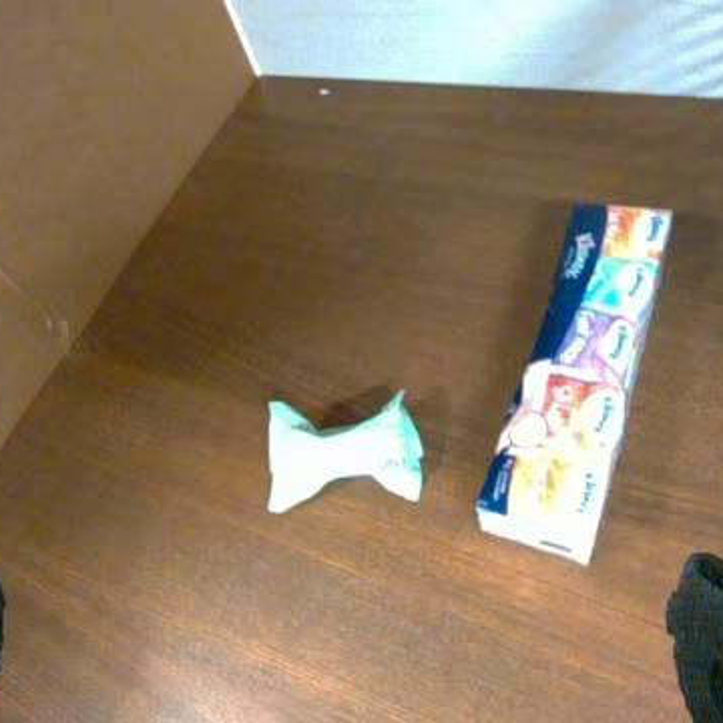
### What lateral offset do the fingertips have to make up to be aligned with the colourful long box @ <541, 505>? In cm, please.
right: 11.4 cm

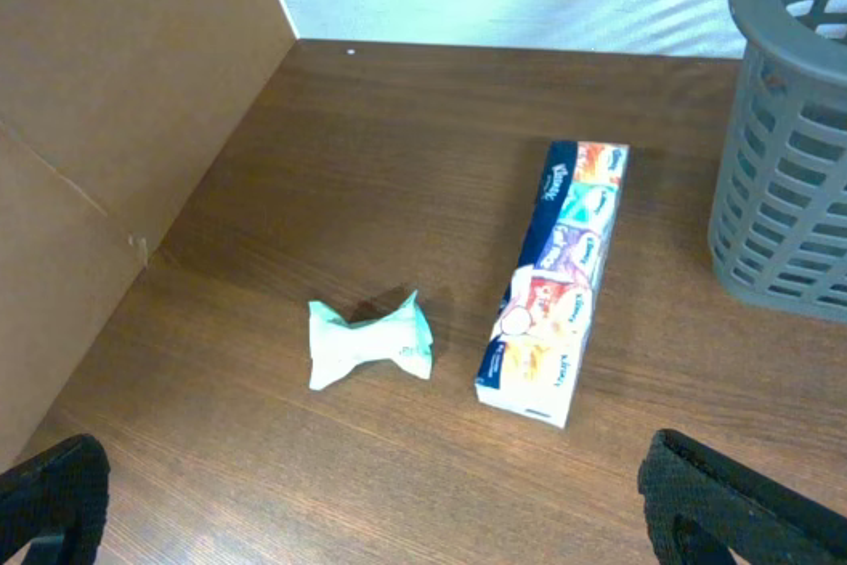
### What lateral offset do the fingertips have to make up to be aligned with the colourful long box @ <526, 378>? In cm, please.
right: 10.6 cm

